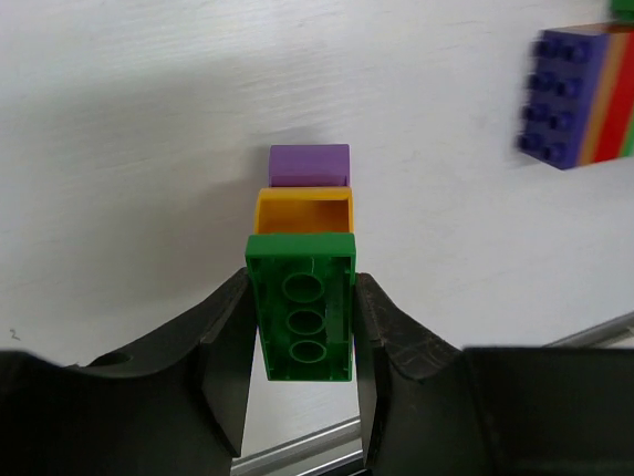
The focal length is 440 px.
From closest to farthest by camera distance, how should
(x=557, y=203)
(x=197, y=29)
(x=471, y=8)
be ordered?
1. (x=197, y=29)
2. (x=471, y=8)
3. (x=557, y=203)

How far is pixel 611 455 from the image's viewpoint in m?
0.029

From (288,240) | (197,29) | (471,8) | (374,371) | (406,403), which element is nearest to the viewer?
(406,403)

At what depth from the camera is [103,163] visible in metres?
0.178

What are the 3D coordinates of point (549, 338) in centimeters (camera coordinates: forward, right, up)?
(35.1, 19.0, -8.2)

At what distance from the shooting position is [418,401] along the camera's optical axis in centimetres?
4.7

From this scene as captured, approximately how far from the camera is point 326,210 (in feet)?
0.473

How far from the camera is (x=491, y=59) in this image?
210mm

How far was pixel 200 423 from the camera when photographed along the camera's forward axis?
8.1 centimetres

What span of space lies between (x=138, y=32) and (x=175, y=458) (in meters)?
0.150

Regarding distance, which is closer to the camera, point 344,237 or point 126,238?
point 344,237

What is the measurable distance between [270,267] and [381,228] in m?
0.122

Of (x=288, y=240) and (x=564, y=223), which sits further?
(x=564, y=223)

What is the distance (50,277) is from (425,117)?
0.628ft

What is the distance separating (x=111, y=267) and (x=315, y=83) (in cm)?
12.6

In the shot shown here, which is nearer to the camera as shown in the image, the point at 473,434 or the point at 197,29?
the point at 473,434

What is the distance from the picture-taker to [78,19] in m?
0.152

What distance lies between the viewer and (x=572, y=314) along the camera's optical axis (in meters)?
0.345

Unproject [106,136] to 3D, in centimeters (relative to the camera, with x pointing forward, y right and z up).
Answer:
(17.4, -8.4, 4.1)

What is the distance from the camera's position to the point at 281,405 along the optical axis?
288 mm

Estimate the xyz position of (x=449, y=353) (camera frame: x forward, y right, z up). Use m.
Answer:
(0.079, 0.024, -0.021)

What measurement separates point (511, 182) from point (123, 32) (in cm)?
21.4

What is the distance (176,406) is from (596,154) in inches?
9.29
